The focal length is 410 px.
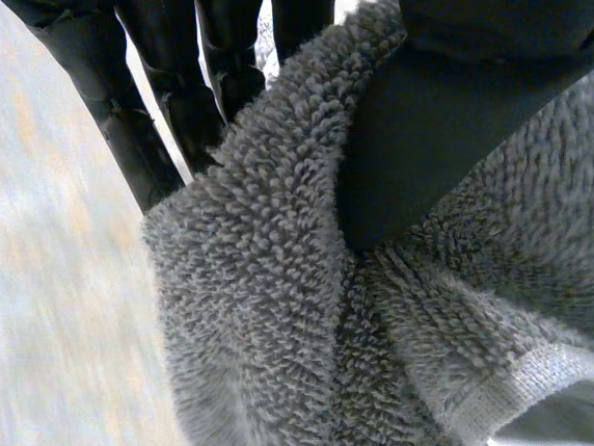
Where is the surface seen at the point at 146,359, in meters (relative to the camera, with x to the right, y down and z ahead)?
(-0.212, 0.192, 0.567)

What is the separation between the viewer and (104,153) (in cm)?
60.9

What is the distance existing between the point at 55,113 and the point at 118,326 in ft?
1.091

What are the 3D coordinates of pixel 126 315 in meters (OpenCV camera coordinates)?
(-0.243, 0.132, 0.572)

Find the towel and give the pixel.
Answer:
[267, 318]

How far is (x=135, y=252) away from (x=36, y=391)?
8.71 inches

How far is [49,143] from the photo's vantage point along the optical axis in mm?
591

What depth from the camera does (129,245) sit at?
590 millimetres

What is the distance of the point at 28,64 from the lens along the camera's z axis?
0.606 m

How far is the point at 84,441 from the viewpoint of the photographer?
52.9cm

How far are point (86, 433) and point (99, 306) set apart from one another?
167 millimetres

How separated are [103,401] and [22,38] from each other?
55.0cm

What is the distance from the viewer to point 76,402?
53.6 centimetres

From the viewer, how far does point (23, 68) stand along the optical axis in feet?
1.978

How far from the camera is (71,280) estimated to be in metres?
0.565
